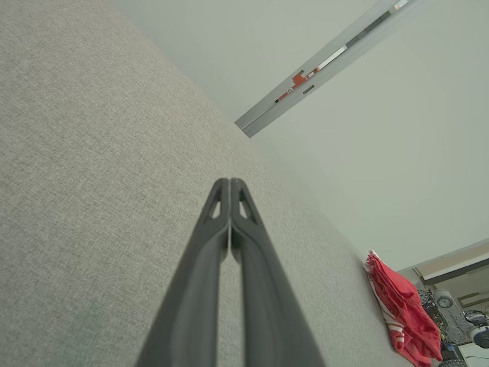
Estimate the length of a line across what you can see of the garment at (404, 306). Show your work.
True size ≈ 8.2 cm
Endpoints: (383, 318), (419, 298)
Size in the image = √((419 − 383)² + (318 − 298)²) = 41 px
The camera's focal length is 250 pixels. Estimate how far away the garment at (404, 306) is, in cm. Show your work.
Depth = focal length × true size ÷ size in the image = 250 × 8.2 ÷ 41 = 50.0 cm
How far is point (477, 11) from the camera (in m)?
0.55
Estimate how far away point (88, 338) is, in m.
0.15
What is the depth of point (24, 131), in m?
0.18
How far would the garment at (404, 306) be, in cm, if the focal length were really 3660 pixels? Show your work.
Depth = focal length × true size ÷ size in the image = 3660 × 8.2 ÷ 41 = 732.0 cm
